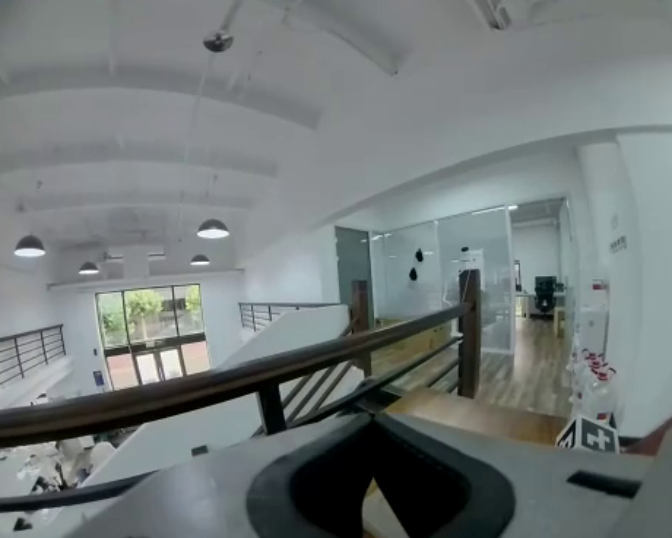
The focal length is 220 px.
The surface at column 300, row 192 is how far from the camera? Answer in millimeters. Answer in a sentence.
From the lens, the surface at column 300, row 192 is about 3791 millimeters away.
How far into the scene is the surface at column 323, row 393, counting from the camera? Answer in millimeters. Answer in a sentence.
From where the picture was taken, the surface at column 323, row 393 is about 2293 millimeters away.
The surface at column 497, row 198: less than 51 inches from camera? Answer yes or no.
no
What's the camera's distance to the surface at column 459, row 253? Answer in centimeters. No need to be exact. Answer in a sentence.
The surface at column 459, row 253 has a depth from the camera of 363 centimeters.
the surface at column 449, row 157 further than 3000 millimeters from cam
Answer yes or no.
no
